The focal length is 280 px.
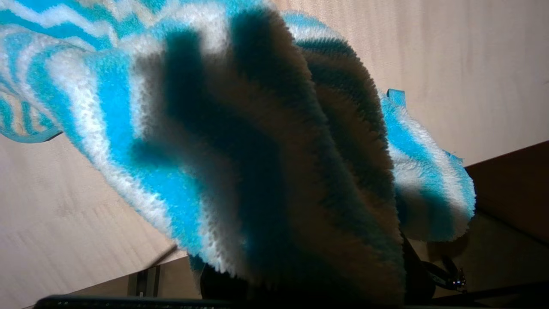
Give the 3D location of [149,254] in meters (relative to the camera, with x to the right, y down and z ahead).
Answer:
(-0.110, 0.084, 0.244)

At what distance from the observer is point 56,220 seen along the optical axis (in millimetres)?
230

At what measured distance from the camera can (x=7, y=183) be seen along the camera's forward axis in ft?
0.720

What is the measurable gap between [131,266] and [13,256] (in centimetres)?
9.6

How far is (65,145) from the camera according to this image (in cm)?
21.6

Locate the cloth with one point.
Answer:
(240, 142)

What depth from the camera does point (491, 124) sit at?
0.802 feet

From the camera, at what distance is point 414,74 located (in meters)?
0.227

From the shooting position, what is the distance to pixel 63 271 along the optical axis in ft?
0.790

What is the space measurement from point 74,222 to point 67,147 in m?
0.064

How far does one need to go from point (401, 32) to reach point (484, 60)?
7.7 centimetres

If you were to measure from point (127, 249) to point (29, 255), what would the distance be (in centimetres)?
8.1

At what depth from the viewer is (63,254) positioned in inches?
9.33

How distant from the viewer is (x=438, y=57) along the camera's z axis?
226mm

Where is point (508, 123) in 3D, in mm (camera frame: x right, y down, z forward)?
(207, -30, 246)
